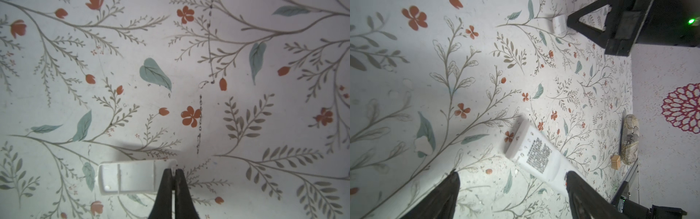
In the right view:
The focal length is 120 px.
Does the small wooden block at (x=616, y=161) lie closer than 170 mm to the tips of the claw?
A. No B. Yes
A
